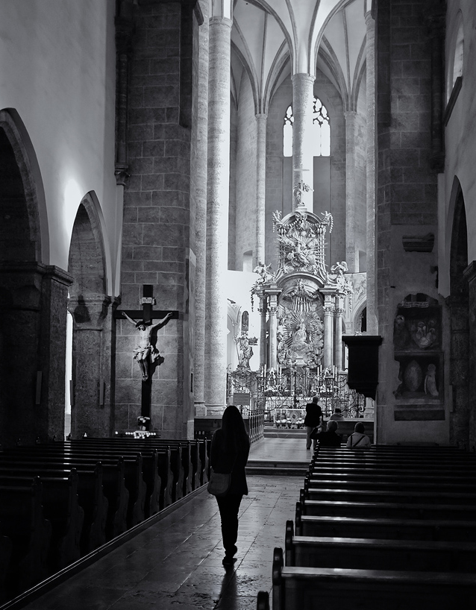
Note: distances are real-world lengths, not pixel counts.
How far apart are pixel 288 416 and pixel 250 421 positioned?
7.18 m

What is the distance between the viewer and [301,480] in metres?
12.6

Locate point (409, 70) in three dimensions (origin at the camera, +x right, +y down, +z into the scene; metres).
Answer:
(3.17, -4.33, 14.58)

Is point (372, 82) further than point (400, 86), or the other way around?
point (372, 82)

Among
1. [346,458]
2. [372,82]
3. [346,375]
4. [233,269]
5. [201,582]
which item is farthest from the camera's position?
[233,269]

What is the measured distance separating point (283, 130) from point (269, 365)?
45.0ft

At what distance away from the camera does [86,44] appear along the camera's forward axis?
525 inches

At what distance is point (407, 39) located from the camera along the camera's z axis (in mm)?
14689

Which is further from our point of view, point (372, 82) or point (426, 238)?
point (372, 82)

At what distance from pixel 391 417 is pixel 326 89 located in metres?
25.9

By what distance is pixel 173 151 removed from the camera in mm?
14921

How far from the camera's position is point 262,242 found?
34.5 metres

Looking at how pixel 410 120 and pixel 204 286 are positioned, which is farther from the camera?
pixel 204 286

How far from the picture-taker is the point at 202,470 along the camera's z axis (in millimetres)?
11354

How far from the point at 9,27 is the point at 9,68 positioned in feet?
1.72

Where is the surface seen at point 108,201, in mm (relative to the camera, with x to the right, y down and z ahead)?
(-2385, -1904, 14536)

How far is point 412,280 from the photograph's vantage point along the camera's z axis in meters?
14.1

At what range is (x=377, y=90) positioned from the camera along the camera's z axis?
580 inches

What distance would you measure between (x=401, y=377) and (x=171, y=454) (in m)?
6.03

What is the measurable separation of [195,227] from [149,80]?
3093 mm

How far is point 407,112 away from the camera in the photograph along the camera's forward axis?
1449 cm

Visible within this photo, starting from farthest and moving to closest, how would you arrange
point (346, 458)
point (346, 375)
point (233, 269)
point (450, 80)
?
point (233, 269) → point (346, 375) → point (450, 80) → point (346, 458)

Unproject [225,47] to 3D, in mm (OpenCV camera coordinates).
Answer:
(-358, -7491, 22925)
